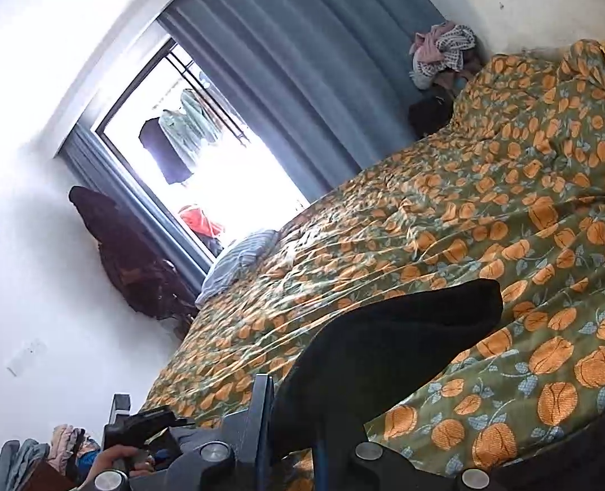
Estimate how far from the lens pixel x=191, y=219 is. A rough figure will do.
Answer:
Approximately 14 feet.
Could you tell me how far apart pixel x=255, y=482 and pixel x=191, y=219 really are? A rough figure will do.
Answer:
Approximately 14 feet.
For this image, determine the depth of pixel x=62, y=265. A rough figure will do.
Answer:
Approximately 9 feet.
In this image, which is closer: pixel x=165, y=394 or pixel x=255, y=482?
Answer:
Pixel x=255, y=482.
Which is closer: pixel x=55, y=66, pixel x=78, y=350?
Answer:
Pixel x=78, y=350.
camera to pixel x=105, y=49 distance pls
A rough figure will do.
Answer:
Approximately 9 feet.
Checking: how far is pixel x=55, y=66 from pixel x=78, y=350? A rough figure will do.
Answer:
Approximately 10 feet.
